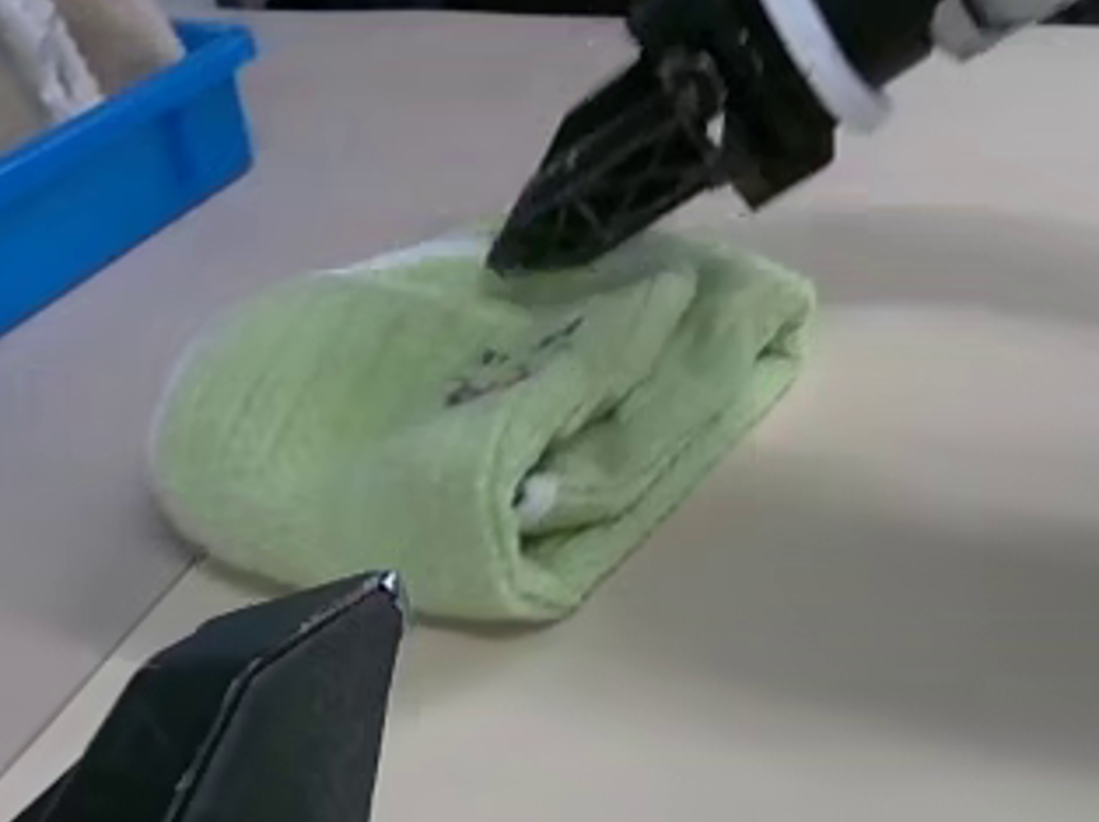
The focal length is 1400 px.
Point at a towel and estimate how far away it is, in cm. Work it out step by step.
Pixel: (456, 411)
Edge pixels: (161, 408), (745, 439)
Apparent span = √((745 − 161)² + (439 − 408)²) = 585 px
True span ≈ 16.1 cm
Depth = focal length × true span / apparent span = 1400 × 16.1 / 585 = 38.5 cm
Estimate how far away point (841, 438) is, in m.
0.395
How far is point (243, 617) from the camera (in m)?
0.087
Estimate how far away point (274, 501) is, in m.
0.364
